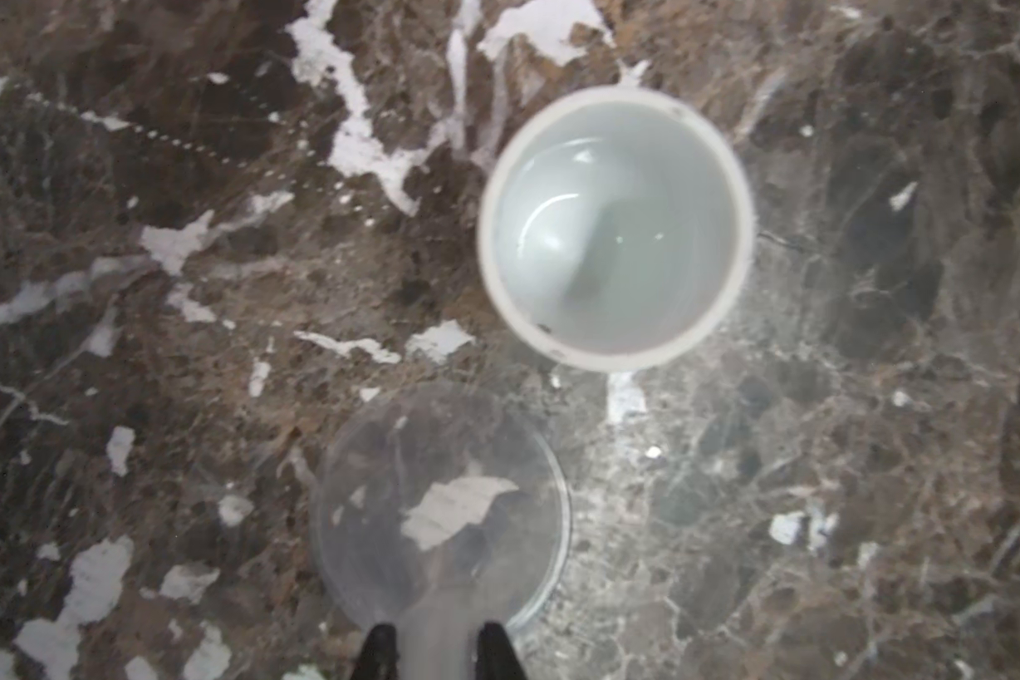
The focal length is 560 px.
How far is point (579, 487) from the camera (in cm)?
13.4
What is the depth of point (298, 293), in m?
0.132
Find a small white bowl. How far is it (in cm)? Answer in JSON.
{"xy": [617, 203], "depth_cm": 12.2}
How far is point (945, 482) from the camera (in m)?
0.132
